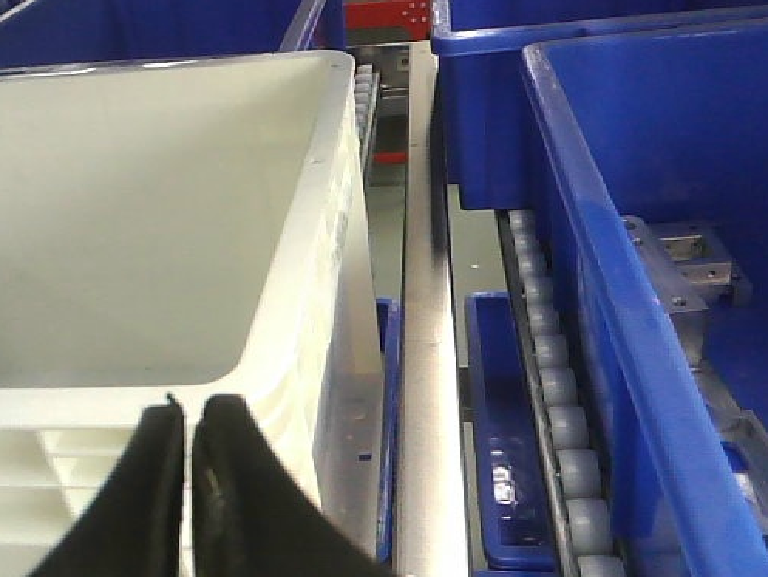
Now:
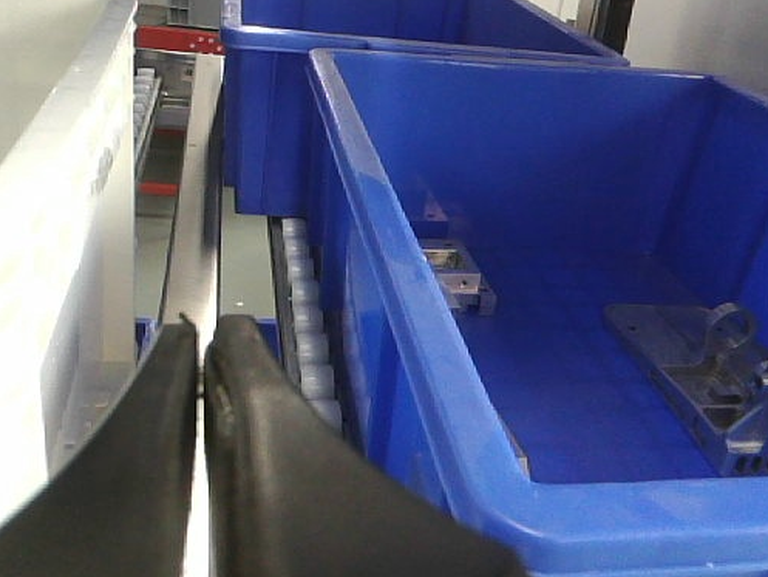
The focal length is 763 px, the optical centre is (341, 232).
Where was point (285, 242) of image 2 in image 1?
[513, 235]
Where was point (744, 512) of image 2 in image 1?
out of view
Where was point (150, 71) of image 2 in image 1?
[369, 68]
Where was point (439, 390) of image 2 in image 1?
[677, 459]
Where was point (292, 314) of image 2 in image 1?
[527, 313]
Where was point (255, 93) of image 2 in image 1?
[471, 95]
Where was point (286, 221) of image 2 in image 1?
[513, 213]
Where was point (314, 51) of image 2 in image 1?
[527, 49]
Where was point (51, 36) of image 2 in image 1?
[284, 100]
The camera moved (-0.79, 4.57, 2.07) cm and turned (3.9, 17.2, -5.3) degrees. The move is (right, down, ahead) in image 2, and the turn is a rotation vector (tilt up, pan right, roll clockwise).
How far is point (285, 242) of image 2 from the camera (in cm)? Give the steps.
Same point in image 1: (513, 235)
Lens distortion: small
Without the rotation = (513, 235) rotated by (-3.9, -17.2, 5.3) degrees = (278, 292)
Parallax in y = 292 − 242 = 50 px
Pixels from centre = 292 − 232 = 60 px
Depth = (focal length × move down − pixels from centre × move ahead) / parallax = (763 × 4.57 − 60 × 2.07) / 50 = (3486.91 − 124.2) / 50 = 3362.71 / 50 = 67.3 cm
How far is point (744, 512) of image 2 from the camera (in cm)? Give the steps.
Same point in image 1: out of view, so can't triangulate
Estimated depth ≈ 20.6 cm
